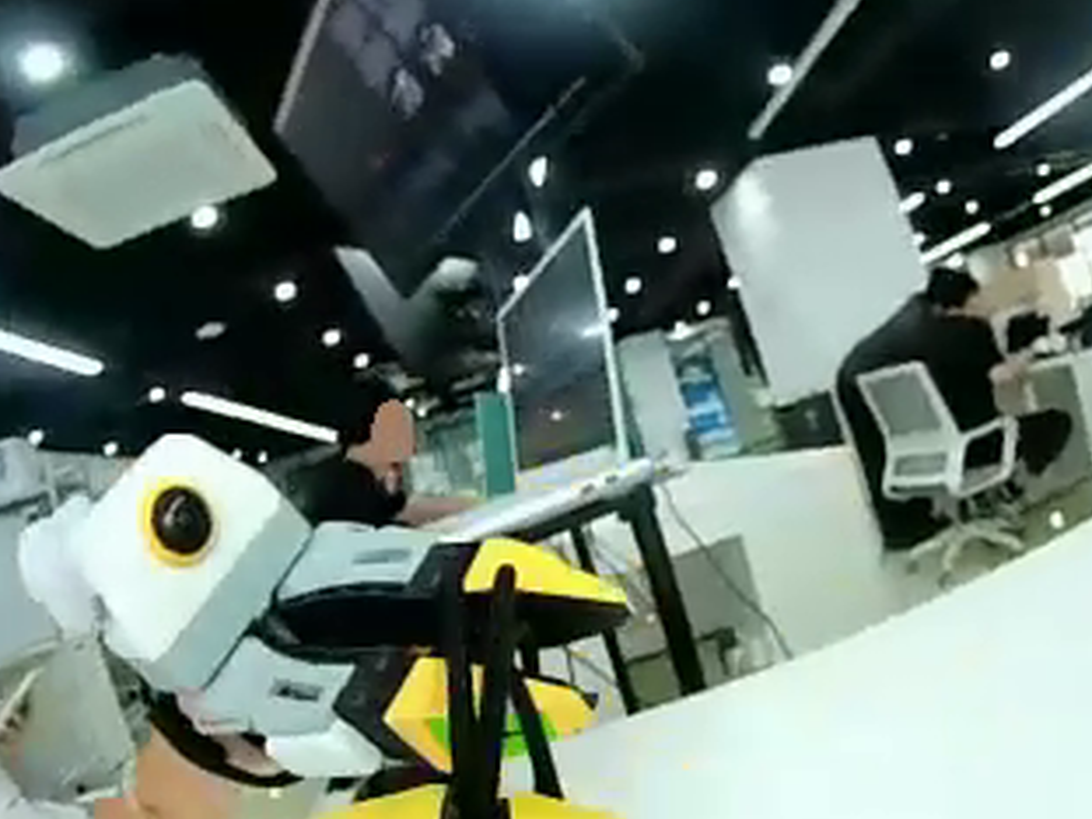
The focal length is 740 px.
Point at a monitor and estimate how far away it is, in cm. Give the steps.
Location: (554, 337)
Endpoints: (542, 256), (573, 460)
Size in the image = sqrt((573 - 542)^2 + (460 - 256)^2) = 206 px
Actual size: about 23.2 cm
Distance = focal length * actual size / size in the image = 740 * 23.2 / 206 = 83.3 cm
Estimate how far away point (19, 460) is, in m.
4.95
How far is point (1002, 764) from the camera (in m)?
0.28
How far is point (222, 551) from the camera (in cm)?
23.0
